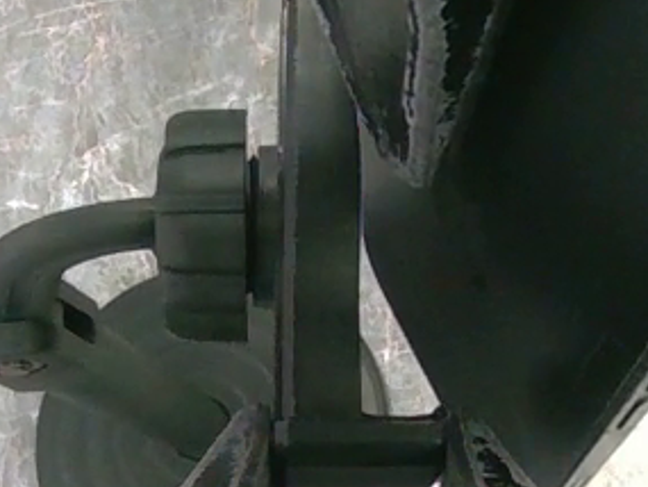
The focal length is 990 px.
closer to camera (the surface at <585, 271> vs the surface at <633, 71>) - the surface at <633, 71>
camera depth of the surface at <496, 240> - 12.2 centimetres
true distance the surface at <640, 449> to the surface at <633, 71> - 24.4 centimetres
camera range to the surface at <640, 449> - 29.5 centimetres
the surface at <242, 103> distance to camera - 36.2 centimetres
